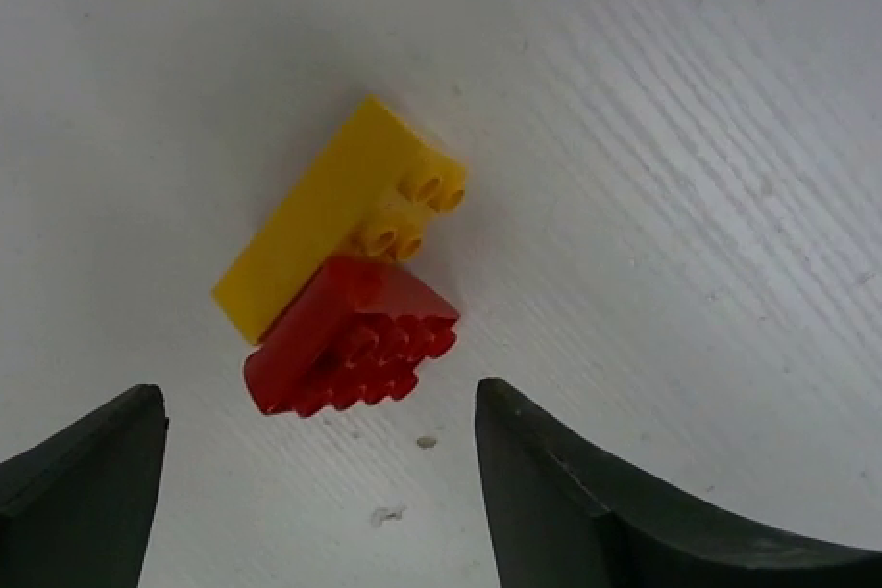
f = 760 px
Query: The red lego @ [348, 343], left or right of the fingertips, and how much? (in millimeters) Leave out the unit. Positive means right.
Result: 6
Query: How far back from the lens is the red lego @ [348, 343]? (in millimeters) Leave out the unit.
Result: 161
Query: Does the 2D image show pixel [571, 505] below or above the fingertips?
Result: below
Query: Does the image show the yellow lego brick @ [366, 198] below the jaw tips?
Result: no
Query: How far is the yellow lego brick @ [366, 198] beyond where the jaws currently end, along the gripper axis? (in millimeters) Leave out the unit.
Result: 46
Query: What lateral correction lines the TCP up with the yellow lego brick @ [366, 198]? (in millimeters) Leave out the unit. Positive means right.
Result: 10
